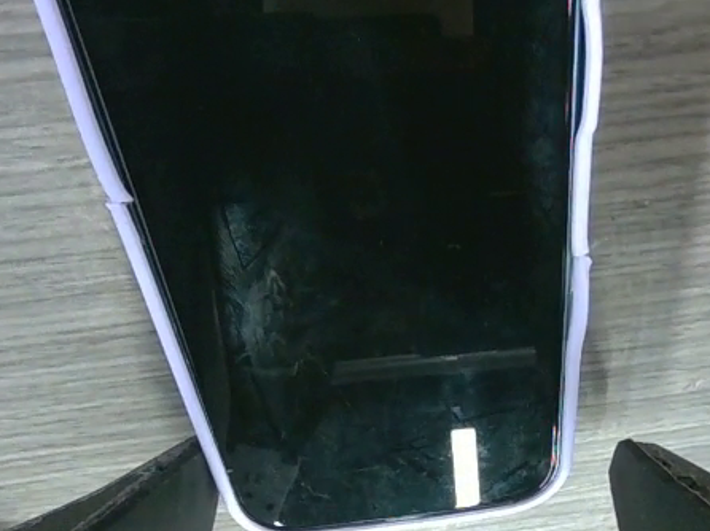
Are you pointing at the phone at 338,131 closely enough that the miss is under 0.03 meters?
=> No.
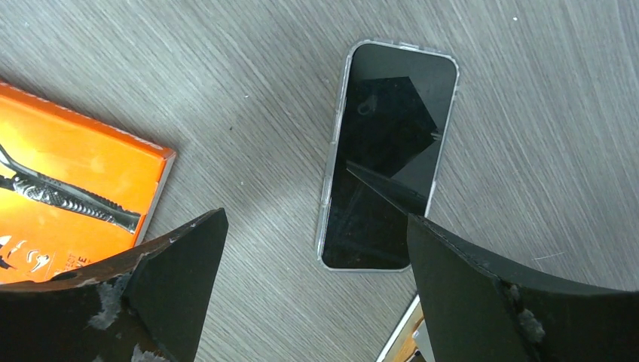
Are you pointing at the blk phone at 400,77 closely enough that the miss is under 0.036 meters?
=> No.
